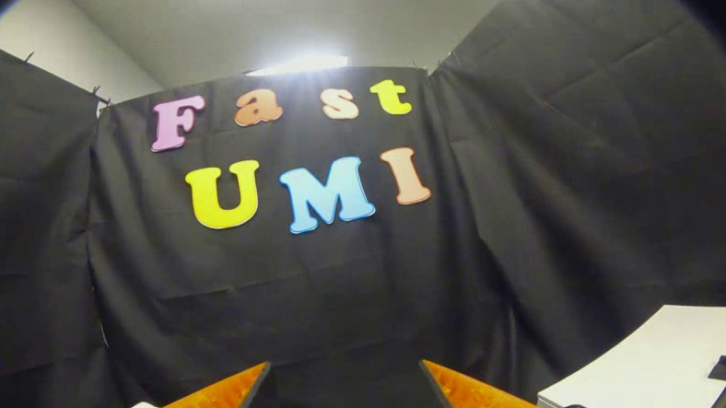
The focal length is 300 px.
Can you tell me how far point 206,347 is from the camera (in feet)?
2.951

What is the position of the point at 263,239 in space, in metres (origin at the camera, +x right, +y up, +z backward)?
(-0.381, -0.152, -1.113)

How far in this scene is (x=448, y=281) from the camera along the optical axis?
1212 millimetres

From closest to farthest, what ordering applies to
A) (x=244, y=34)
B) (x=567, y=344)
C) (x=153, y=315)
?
(x=567, y=344) < (x=153, y=315) < (x=244, y=34)

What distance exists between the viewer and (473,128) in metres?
1.265

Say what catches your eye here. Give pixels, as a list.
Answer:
- flat white counter (653, 375)
- bare pale-grey painted wall (59, 43)

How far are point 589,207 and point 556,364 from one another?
25.07 inches

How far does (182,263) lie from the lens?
98.7 cm

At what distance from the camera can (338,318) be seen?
106.6 cm

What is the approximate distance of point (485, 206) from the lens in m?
1.144

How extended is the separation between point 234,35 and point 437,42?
2055mm

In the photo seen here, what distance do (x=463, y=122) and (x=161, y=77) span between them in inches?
125.61

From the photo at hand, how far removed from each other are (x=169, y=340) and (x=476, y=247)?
1.326m

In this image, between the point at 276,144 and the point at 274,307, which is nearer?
the point at 274,307

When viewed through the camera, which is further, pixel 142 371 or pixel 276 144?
pixel 276 144

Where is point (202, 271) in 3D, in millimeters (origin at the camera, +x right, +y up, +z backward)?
(-609, -276, -1001)

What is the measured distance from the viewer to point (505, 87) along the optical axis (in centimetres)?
107.2

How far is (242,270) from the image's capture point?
1047mm
